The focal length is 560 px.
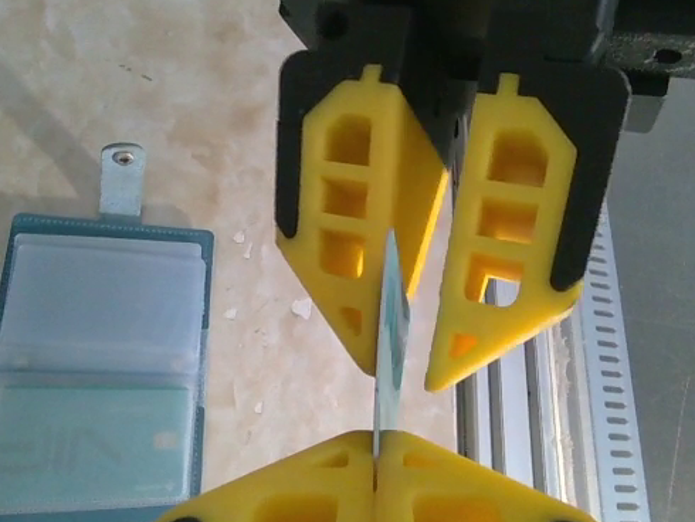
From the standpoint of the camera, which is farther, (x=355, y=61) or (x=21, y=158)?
(x=21, y=158)

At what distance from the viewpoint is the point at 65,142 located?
0.328 meters

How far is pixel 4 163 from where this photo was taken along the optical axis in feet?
1.029

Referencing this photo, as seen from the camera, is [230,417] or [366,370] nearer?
[366,370]

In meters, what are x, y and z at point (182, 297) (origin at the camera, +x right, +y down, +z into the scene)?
(-0.090, 0.020, 0.310)

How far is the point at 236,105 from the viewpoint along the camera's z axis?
37.1 centimetres

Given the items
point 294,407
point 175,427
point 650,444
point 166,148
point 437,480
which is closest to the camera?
point 437,480

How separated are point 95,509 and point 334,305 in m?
0.215

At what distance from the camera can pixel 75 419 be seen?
0.899 ft

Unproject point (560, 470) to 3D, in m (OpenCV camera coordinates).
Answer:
(0.138, 0.135, 0.353)

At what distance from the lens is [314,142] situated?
11.6 cm

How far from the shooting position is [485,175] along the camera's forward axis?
0.334ft

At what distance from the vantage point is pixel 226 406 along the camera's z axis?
306 mm

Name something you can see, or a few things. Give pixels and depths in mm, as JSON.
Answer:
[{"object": "card holder", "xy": [112, 224], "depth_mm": 314}, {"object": "desk", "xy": [70, 41], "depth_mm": 351}, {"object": "teal-green credit card", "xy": [390, 325], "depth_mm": 110}]

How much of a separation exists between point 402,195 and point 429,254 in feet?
0.865

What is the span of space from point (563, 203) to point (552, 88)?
20 millimetres

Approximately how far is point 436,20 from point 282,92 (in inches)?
1.42

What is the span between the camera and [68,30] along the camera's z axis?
0.353 m
